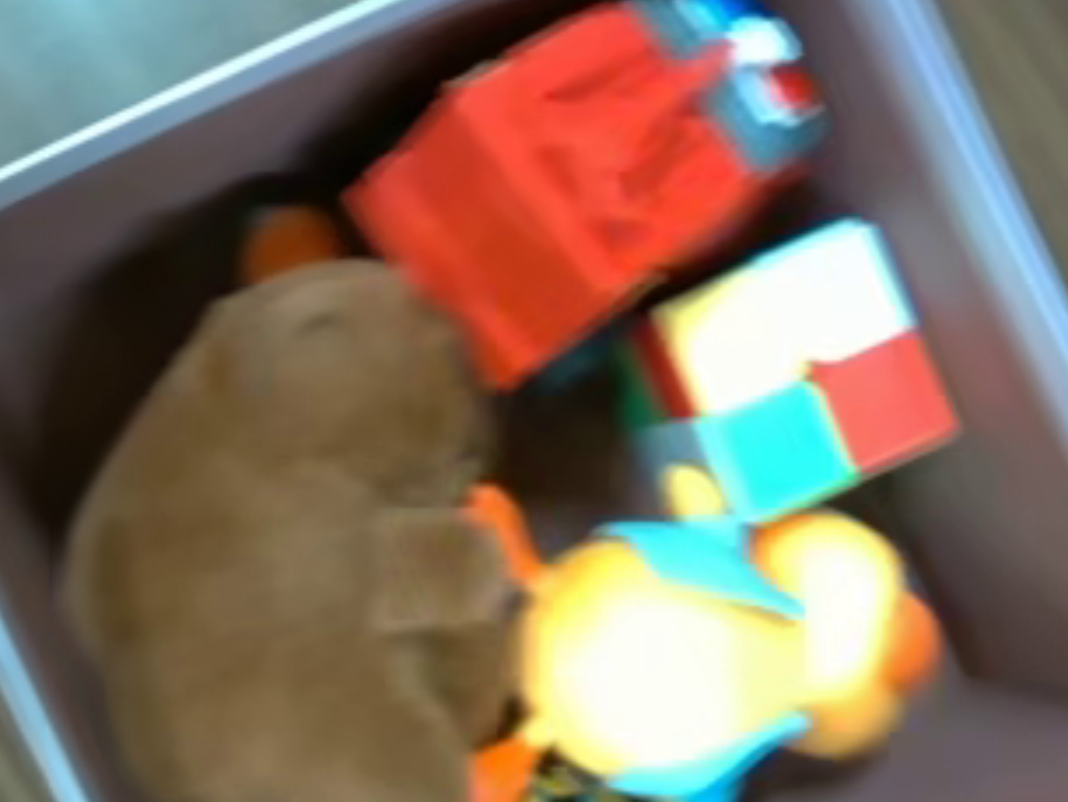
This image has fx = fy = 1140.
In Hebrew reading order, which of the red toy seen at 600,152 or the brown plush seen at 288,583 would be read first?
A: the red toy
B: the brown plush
A
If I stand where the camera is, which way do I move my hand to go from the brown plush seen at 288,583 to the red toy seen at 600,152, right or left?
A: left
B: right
B
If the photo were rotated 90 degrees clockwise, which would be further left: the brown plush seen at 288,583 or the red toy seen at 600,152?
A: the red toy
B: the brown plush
B
